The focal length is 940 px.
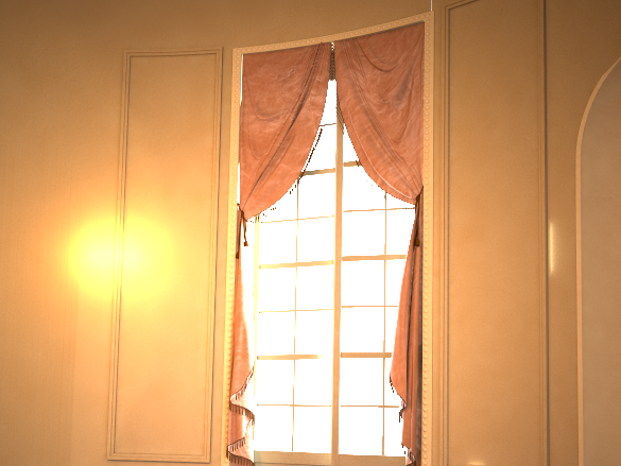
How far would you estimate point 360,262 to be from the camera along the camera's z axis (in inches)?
238

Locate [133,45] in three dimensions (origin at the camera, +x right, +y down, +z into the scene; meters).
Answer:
(-1.23, -1.30, 6.65)

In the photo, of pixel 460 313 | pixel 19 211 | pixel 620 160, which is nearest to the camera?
pixel 620 160

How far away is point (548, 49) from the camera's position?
5305mm

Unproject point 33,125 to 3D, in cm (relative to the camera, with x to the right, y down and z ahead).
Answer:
(-190, -73, 649)

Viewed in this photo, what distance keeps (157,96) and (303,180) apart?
1171 mm

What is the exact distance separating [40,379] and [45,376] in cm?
3

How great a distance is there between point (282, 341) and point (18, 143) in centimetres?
225

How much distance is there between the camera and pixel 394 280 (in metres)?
5.96

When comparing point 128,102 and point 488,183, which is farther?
point 128,102

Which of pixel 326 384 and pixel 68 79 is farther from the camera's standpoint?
pixel 68 79

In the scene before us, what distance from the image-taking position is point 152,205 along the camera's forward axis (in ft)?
21.0

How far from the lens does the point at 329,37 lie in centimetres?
630

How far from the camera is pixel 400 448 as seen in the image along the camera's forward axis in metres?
5.47

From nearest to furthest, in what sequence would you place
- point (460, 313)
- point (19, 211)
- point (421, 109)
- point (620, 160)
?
point (620, 160)
point (460, 313)
point (421, 109)
point (19, 211)

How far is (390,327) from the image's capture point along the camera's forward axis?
19.4ft

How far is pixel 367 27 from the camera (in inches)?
244

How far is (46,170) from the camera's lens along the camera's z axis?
21.1 ft

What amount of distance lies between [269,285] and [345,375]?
884mm

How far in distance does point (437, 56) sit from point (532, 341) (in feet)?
6.14

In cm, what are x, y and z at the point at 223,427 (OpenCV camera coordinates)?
(-57, 126, 603)

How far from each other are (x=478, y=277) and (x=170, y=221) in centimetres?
217

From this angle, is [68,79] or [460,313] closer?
[460,313]
